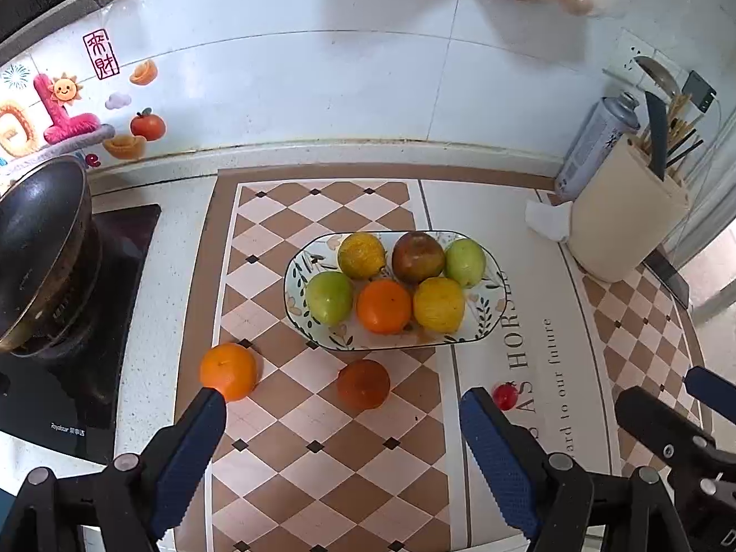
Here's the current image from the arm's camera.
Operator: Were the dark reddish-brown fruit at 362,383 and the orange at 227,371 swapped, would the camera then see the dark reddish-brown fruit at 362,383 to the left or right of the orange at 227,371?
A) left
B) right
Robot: A) left
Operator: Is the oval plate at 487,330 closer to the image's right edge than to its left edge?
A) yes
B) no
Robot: A) yes
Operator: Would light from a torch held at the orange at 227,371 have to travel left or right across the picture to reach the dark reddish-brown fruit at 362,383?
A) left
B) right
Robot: B) right
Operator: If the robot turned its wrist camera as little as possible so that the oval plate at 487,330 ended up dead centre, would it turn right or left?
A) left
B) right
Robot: B) right
